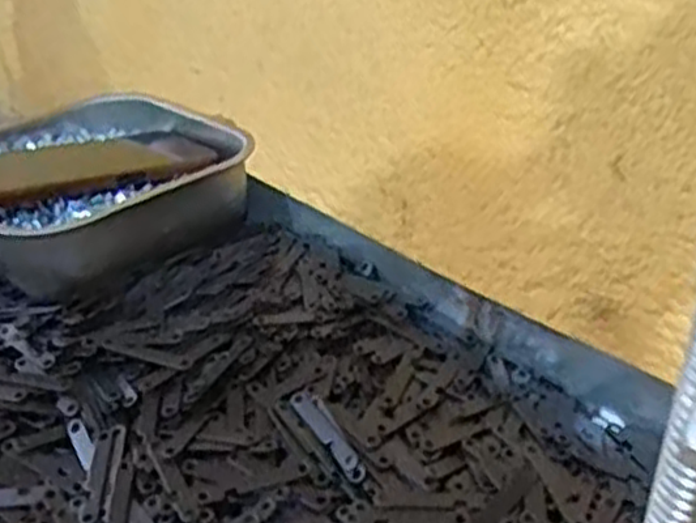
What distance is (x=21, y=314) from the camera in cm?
49.8

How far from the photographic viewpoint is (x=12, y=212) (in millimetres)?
526

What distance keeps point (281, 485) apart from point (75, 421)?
0.358 feet

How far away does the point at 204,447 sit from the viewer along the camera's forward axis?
416mm

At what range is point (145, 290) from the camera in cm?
50.5

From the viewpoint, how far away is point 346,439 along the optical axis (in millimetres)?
423

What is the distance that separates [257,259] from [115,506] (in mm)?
189

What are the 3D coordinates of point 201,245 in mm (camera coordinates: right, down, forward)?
(-89, -10, 552)

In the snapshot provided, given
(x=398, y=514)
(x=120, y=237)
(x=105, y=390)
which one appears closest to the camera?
(x=398, y=514)

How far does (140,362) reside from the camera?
17.98 inches

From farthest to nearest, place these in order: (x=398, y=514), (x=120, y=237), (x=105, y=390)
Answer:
(x=120, y=237) > (x=105, y=390) > (x=398, y=514)

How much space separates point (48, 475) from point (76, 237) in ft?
0.46

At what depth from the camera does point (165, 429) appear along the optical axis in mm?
425

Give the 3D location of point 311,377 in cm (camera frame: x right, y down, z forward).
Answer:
(-1.9, 5.8, 46.0)

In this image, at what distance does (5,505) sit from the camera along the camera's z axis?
0.40 metres

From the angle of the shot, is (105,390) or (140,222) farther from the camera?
(140,222)

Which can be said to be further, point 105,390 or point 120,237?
point 120,237

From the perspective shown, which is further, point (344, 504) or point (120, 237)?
point (120, 237)

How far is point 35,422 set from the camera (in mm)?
434

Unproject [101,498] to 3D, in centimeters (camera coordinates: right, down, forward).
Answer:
(-10.9, 10.5, 39.9)

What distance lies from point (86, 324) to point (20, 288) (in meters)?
0.08

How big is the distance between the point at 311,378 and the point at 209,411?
5.5cm

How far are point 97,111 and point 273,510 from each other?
0.37m
